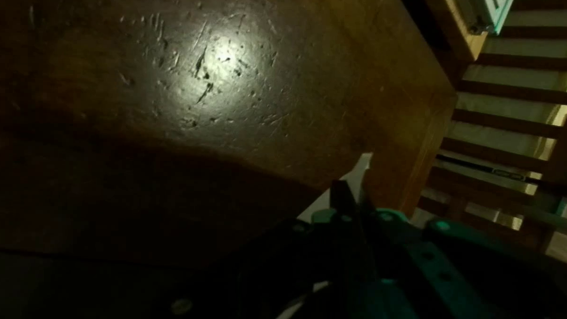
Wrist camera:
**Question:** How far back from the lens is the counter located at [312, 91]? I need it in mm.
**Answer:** 317 mm

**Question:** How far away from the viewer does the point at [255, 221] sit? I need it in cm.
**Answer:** 30.7 cm

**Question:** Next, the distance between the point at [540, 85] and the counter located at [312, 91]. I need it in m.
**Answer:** 0.972 m

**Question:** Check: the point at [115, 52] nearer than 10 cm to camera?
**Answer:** no

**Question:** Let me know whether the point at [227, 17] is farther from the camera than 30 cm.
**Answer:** no

